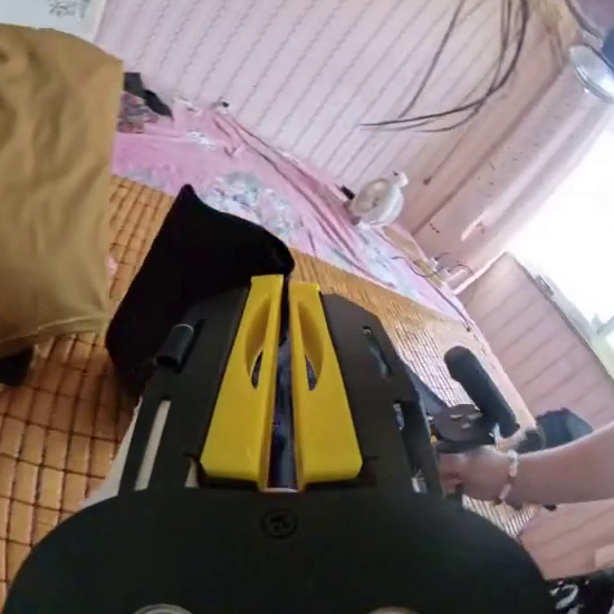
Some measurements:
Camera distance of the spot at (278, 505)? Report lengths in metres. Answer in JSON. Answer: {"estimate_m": 0.05}
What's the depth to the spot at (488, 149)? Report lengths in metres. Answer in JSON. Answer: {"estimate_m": 2.06}
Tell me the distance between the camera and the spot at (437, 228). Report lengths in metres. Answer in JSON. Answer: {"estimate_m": 2.32}
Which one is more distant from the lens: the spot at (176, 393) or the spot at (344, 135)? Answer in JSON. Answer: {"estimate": "spot at (344, 135)"}
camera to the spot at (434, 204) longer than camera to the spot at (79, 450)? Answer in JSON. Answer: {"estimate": true}
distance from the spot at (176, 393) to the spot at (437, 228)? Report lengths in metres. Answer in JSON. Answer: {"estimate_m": 2.57}
